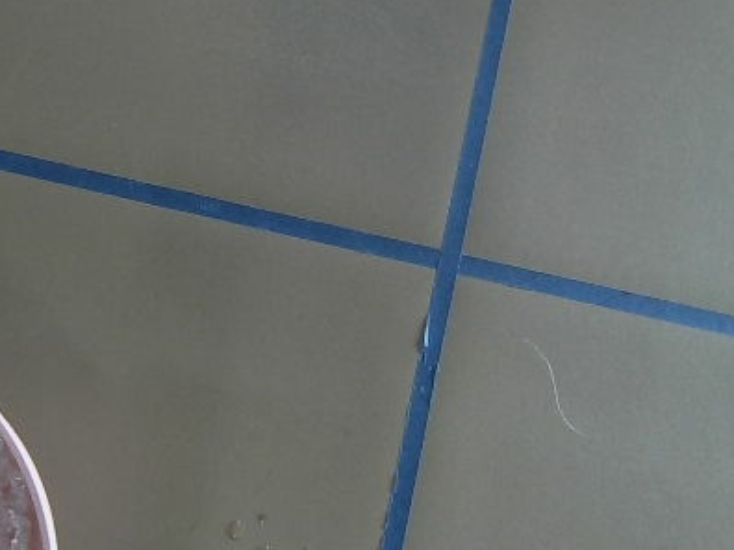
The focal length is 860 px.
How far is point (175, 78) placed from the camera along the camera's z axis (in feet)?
1.39

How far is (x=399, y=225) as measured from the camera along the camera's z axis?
42.8cm

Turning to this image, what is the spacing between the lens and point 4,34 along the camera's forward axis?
1.367 ft

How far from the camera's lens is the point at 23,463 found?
0.996ft

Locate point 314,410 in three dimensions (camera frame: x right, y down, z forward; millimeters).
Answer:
(-25, 65, 408)

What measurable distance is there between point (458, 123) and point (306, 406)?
162mm

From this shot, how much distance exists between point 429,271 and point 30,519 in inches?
8.49

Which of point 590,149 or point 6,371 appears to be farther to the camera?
point 590,149

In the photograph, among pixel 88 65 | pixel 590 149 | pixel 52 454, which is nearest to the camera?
pixel 52 454

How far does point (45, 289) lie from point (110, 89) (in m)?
0.10

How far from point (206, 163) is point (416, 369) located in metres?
0.14

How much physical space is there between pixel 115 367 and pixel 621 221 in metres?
0.26

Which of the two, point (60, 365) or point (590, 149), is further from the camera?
point (590, 149)

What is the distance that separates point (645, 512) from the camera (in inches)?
16.60

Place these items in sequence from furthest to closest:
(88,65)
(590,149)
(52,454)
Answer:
(590,149), (88,65), (52,454)

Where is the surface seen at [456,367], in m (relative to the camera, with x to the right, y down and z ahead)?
(0.043, 0.045, 0.420)

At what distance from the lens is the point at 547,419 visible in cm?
42.2

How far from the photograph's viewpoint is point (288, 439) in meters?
0.40

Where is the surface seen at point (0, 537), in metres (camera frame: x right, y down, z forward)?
(-0.154, 0.111, 0.349)

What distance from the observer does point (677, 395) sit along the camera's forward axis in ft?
1.42

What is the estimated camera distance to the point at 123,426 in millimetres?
395

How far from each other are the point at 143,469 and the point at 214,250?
0.358 ft

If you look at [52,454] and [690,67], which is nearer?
[52,454]
